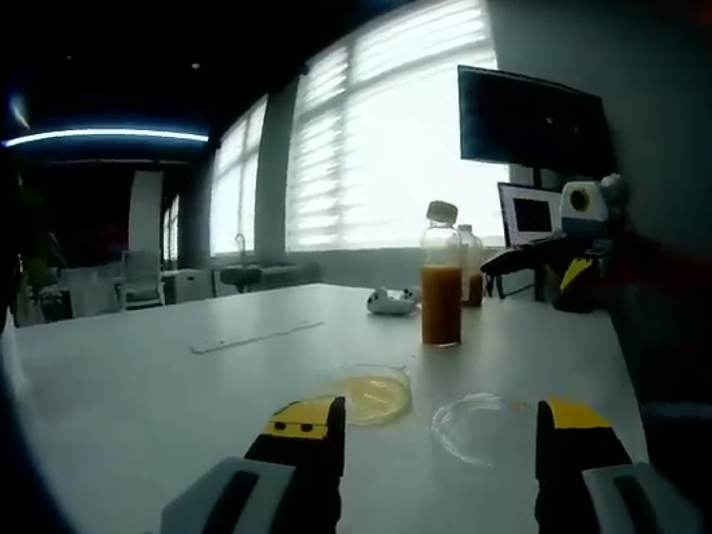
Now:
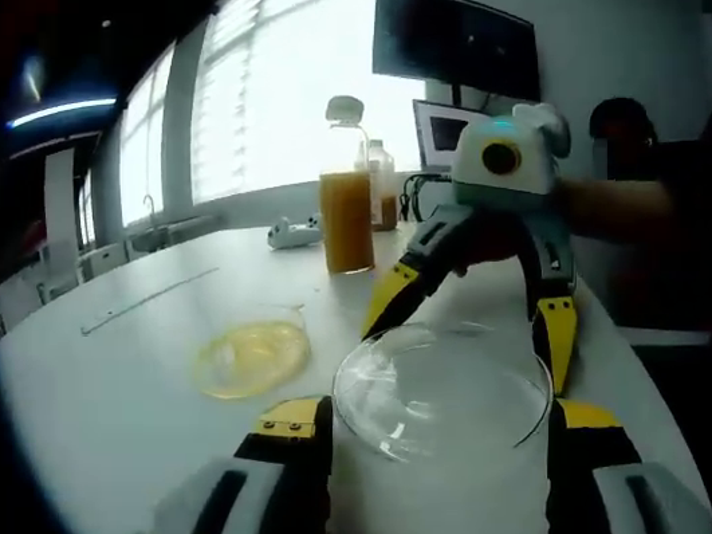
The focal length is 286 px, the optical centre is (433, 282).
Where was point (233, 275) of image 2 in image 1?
[337, 332]
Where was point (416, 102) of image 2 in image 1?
[500, 185]
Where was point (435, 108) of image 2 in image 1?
[517, 189]
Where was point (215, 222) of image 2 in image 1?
[309, 273]
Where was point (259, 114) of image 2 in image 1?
[354, 178]
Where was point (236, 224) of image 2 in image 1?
[330, 279]
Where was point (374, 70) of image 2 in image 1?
[462, 155]
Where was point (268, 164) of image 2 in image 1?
[362, 227]
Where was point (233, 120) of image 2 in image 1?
[327, 180]
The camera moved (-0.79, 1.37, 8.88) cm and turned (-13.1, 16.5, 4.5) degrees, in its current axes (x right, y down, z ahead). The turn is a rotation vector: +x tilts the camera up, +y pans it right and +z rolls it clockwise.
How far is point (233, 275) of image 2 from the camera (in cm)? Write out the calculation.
Same point in image 1: (337, 332)
Lens distortion: too large to triangulate
Estimated depth ≈ 37.1 cm
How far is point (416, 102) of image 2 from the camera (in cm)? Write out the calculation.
Same point in image 1: (500, 185)
Lens distortion: too large to triangulate
Estimated depth ≈ 75.8 cm
